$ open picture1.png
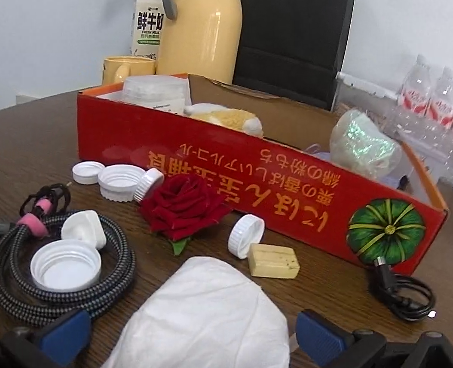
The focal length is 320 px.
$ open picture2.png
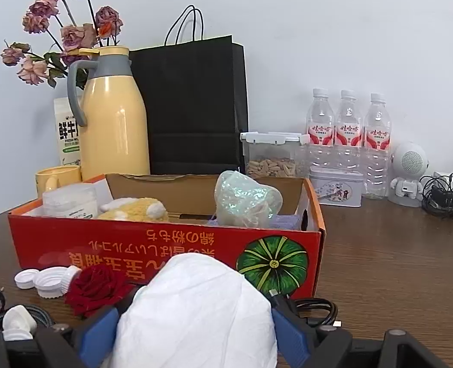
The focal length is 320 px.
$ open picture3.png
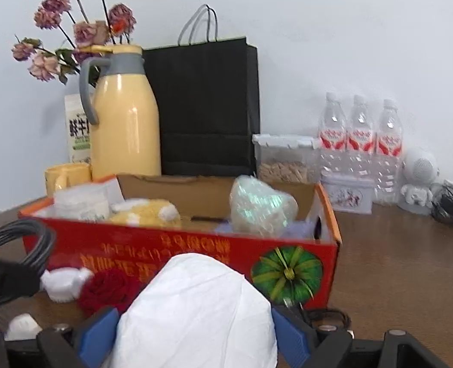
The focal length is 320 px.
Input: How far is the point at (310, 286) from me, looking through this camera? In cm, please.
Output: From where the picture was taken, the point at (310, 286) is about 24.5 centimeters away.
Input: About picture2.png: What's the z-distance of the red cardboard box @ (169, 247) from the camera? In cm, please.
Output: The red cardboard box @ (169, 247) appears at a camera distance of 26.3 centimeters.
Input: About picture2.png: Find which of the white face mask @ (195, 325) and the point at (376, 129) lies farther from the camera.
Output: Of the two, the white face mask @ (195, 325) and the point at (376, 129), the farther is the point at (376, 129).
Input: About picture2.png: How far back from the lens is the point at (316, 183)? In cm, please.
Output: The z-distance from the camera to the point at (316, 183) is 58.3 centimeters.
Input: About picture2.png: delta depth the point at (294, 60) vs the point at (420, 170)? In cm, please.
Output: The difference in camera distance, the point at (294, 60) minus the point at (420, 170), is 9.0 centimeters.
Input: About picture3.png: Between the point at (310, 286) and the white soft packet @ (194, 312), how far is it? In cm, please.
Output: From the white soft packet @ (194, 312) to the point at (310, 286) it is 14.9 centimeters.
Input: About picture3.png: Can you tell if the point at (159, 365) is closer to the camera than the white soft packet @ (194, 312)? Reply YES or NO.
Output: YES
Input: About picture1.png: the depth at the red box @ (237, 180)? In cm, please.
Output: Looking through the camera, the red box @ (237, 180) is about 24.3 centimeters away.
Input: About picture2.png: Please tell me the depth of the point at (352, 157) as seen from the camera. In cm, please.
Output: The estimated depth of the point at (352, 157) from the camera is 63.0 centimeters.
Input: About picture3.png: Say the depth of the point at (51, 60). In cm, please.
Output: From where the picture was taken, the point at (51, 60) is about 61.0 centimeters away.
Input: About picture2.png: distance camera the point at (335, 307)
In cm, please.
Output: The scene depth at the point at (335, 307) is 22.4 centimeters.
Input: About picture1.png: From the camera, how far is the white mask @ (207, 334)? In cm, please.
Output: Relative to the camera, the white mask @ (207, 334) sits at a depth of 11.4 centimeters.
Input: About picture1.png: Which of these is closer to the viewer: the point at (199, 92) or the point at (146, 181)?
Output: The point at (199, 92) and the point at (146, 181) differ in depth, and the closer of them is the point at (146, 181).
